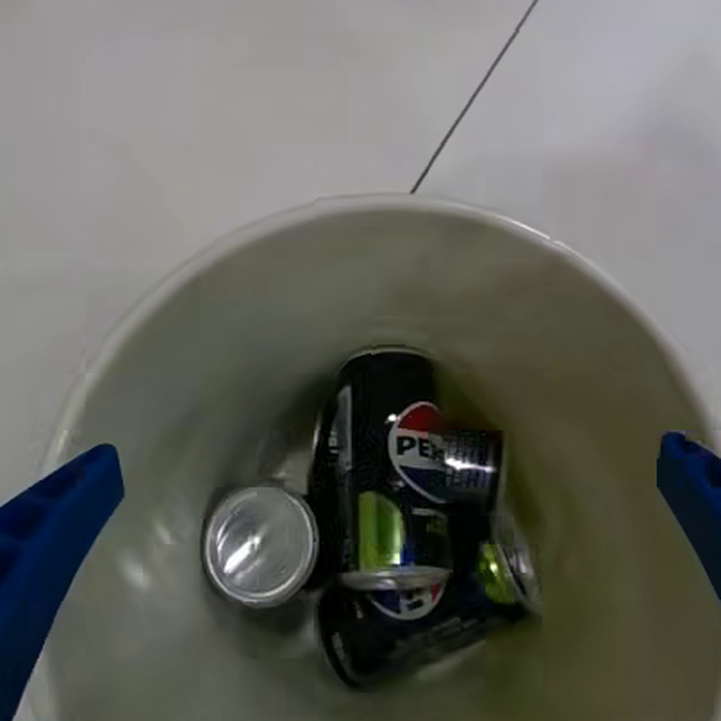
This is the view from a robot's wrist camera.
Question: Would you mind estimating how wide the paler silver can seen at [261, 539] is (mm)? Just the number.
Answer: 49

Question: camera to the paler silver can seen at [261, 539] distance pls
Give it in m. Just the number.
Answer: 0.298

